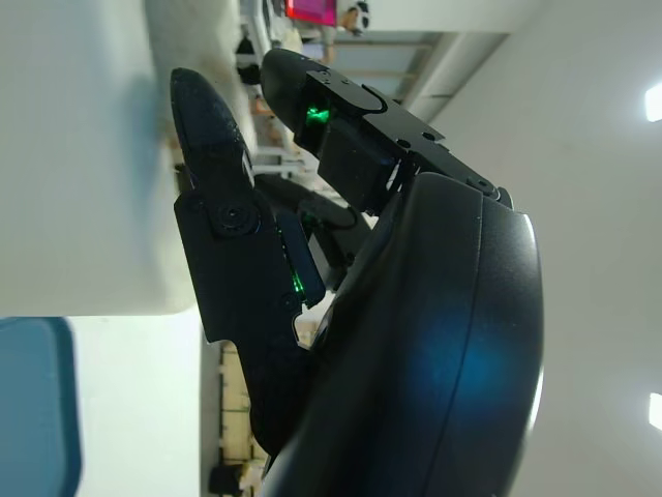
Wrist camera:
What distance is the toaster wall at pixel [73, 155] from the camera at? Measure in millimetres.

89 millimetres or so.

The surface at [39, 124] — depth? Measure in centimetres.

The depth is 8.4 centimetres.

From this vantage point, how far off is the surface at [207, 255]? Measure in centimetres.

I'd say 7.2 centimetres.

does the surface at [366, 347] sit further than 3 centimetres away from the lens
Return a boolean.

true

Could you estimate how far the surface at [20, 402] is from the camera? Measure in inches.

It's roughly 8.3 inches from the lens.

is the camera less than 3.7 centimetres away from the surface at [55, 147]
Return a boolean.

false

